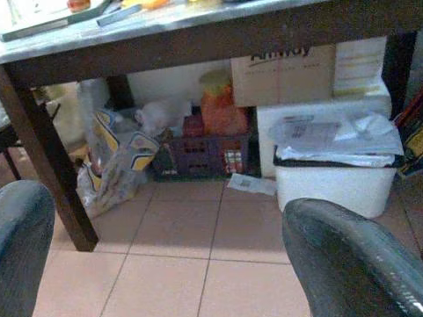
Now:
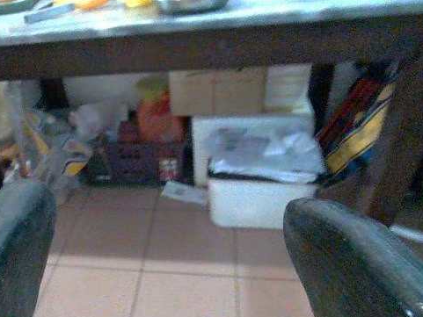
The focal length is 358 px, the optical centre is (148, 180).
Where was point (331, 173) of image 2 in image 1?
[415, 157]
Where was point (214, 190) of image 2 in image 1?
[281, 177]
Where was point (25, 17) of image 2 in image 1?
[98, 21]
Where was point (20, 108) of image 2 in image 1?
[91, 109]
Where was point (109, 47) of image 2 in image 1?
[174, 40]
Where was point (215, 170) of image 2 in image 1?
[282, 157]
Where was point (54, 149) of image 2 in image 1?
[122, 145]
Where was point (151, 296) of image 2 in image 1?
[220, 283]
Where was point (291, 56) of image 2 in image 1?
[359, 30]
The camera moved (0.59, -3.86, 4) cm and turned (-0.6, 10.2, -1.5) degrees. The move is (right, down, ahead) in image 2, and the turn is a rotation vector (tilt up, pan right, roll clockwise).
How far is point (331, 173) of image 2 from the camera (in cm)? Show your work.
In image 1: (415, 157)
Lens distortion: small
With the camera's turn undone = (415, 157) rotated by (0.6, -10.2, 1.5) degrees = (327, 161)
Shift in y = 161 - 173 = -12 px
Pixels from centre = 161 - 180 = -19 px
Depth = (focal length * move down - pixels from centre * move ahead) / shift = (358 * (-3.86) - (-19) * 4) / (-12) = (-1381.88 - (-76)) / (-12) = -1305.88 / (-12) = 108.8 cm
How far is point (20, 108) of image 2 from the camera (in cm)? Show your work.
In image 1: (91, 109)
Lens distortion: small
With the camera's turn undone = (91, 109) rotated by (0.6, -10.2, 1.5) degrees = (25, 99)
Shift in y = 99 - 108 = -9 px, too small to triangulate
Depth: about 122.4 cm
